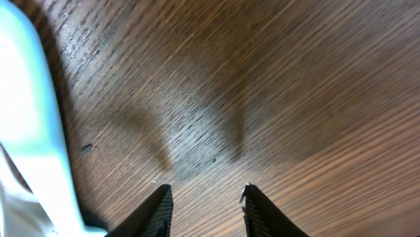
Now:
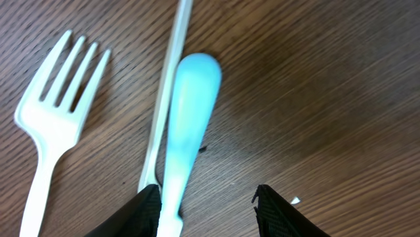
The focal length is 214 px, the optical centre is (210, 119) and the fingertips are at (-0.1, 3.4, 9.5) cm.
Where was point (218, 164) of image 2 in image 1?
[122, 161]
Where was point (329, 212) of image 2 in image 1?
[297, 191]
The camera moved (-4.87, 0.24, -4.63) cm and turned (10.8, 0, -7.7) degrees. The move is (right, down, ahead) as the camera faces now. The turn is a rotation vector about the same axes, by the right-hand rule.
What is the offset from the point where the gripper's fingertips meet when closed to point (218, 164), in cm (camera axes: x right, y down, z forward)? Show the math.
Same point in image 1: (122, 161)
Lens distortion: small
Corrected for the turn = (122, 161) rotated by (-10.8, 0, 7.7) degrees = (110, 192)
Shift in x = 110 - 218 = -108 px
Pixels from centre = 110 - 210 = -100 px
Depth = (focal length * move right - pixels from centre * move ahead) / shift = (214 * (-4.87) - (-100) * (-4.63)) / (-108) = (-1042.18 - 463) / (-108) = -1505.18 / (-108) = 13.9 cm
Right of the camera = (x - centre x) * depth / focal length = (218 - 210) * 13.9 / 214 = 0.5 cm
Down from the camera = (y - centre y) * depth / focal length = (164 - 119) * 13.9 / 214 = 2.9 cm
Offset = (right, down, depth) - fingertips = (0.5, 2.9, 13.9) - (-0.1, 3.4, 9.5) = (0.6, -0.5, 4.4) cm
Is that point where the fingertips would close? no
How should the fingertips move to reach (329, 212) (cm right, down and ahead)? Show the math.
Same point in image 1: (297, 191)
Lens distortion: small
Corrected for the turn = (297, 191) rotated by (-10.8, 0, 7.7) degrees = (291, 252)
Shift in y = 252 - 212 = 40 px
Pixels from centre = 252 - 119 = 133 px
Depth = (focal length * move down - pixels from centre * move ahead) / shift = (214 * 0.24 - 133 * (-4.63)) / 40 = (51.36 - (-615.79)) / 40 = 667.15 / 40 = 16.7 cm
Right of the camera ≈ 9.5 cm
Down from the camera ≈ 7.4 cm
Offset = (right, down, depth) - fingertips = (9.5, 7.4, 16.7) - (-0.1, 3.4, 9.5) = (9.6, 4.0, 7.2) cm
Is that point where the fingertips would close? no
